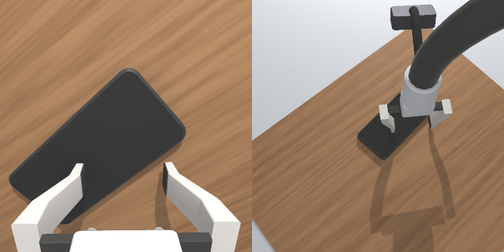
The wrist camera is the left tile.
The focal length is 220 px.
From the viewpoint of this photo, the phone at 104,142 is 172mm away.
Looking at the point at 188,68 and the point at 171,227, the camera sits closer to the point at 188,68.
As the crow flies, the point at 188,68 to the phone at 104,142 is 84mm.
